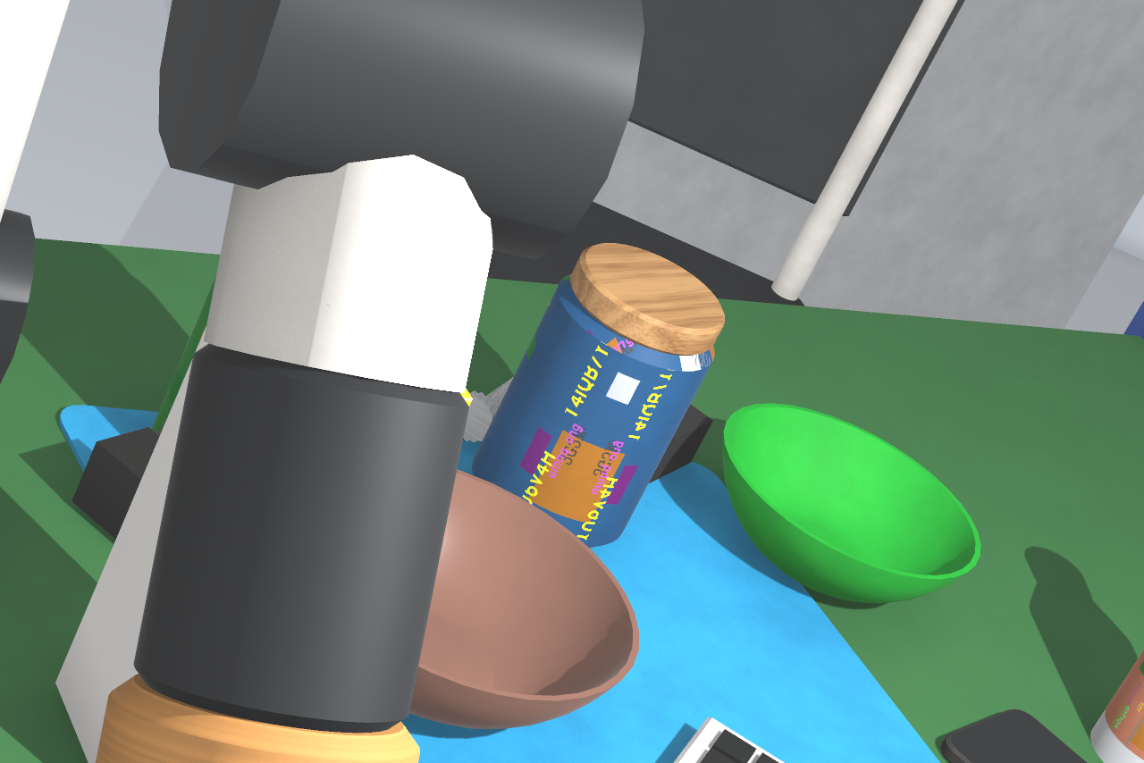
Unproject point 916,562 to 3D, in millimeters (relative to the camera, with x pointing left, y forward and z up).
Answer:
(-176, 1368, -92)

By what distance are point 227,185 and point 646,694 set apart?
2254mm

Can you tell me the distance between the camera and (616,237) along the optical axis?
2528mm

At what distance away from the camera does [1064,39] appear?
9.685 feet

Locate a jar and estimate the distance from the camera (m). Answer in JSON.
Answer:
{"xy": [602, 389], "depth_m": 1.216}

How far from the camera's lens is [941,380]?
1.63 meters

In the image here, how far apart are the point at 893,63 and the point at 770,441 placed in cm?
114.7

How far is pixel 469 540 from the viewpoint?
46.41 inches

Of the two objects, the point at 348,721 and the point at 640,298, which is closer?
the point at 348,721

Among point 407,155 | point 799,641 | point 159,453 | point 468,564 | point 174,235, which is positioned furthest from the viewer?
point 174,235

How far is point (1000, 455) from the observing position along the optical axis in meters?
1.57

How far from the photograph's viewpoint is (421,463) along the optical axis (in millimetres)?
565

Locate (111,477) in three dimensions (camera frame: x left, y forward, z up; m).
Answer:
(0.190, 1.107, -0.040)

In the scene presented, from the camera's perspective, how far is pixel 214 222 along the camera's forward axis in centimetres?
325.6

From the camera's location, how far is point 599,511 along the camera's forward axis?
124.9 cm

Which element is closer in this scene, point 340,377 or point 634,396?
point 340,377

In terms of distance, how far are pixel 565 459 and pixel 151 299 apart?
0.741 feet

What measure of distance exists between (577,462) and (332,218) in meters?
0.68
